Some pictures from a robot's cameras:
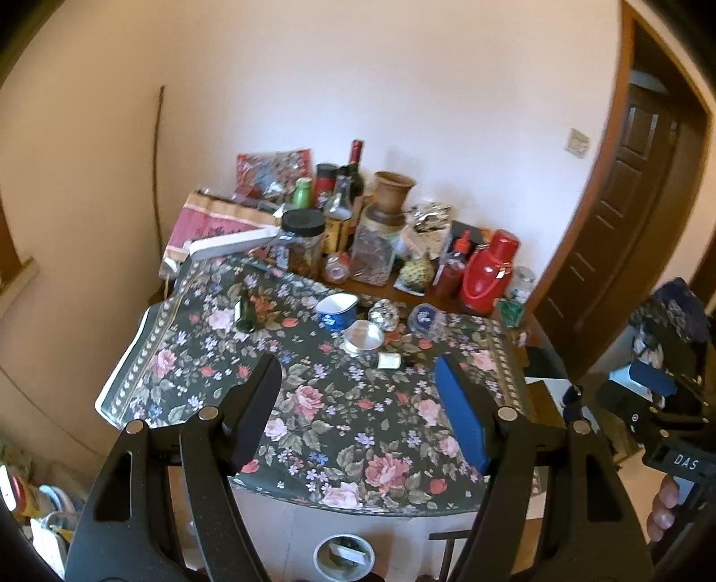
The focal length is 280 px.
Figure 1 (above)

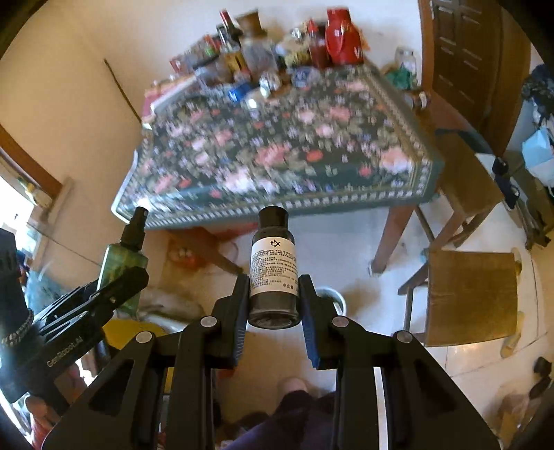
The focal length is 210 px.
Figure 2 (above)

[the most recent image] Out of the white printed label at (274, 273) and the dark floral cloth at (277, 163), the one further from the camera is the dark floral cloth.
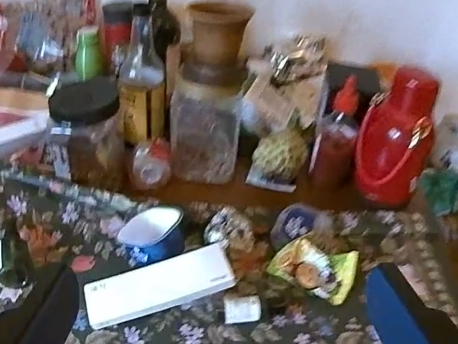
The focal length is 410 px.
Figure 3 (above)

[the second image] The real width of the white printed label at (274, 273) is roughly 1.0 inches.
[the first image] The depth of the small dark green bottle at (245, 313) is 17.9 inches.
